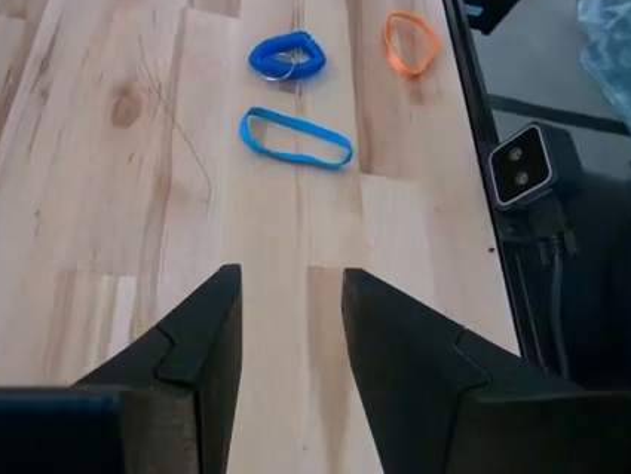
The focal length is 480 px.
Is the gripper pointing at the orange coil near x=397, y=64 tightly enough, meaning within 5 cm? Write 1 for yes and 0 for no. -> 0
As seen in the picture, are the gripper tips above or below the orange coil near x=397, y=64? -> below
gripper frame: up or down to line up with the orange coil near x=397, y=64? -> up
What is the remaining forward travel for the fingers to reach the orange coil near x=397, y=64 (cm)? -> 29.3
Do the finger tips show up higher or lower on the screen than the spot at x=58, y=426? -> higher
